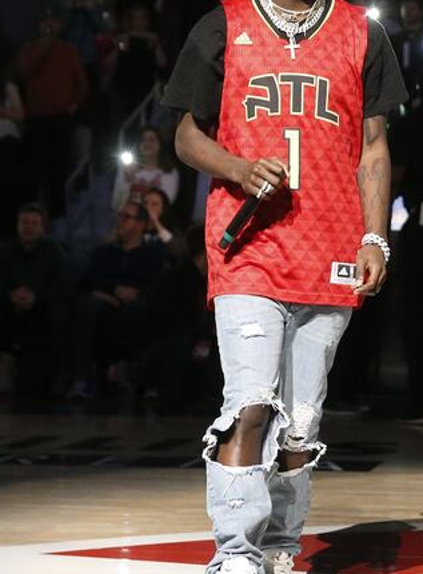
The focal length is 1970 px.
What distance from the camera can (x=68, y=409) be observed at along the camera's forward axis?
1215 centimetres

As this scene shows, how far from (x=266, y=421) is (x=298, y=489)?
1.20 feet

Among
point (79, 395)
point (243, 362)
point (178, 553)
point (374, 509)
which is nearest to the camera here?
point (243, 362)

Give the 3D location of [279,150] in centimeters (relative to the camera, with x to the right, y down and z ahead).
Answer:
(17, -35, 503)

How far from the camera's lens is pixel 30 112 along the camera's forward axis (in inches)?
591

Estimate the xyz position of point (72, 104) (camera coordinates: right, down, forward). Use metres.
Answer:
(-1.07, -1.40, 15.16)

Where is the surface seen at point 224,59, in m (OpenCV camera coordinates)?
(0.03, -0.59, 5.13)

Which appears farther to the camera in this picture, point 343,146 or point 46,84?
point 46,84

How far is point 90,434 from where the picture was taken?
1049 centimetres

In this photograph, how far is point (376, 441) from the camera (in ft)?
33.4

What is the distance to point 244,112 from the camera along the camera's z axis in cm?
506

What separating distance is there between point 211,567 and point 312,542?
1689 millimetres

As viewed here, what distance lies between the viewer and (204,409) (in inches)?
478

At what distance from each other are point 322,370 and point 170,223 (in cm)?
854

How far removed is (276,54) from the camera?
507cm

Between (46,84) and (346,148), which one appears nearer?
(346,148)

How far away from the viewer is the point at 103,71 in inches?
639

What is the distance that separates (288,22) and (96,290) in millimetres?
8084

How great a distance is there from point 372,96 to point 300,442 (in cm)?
94

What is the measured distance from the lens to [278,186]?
15.6 ft

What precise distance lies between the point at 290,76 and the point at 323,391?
0.84m

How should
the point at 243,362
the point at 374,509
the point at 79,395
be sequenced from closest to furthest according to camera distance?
the point at 243,362
the point at 374,509
the point at 79,395

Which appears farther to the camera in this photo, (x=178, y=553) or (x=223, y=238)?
(x=178, y=553)
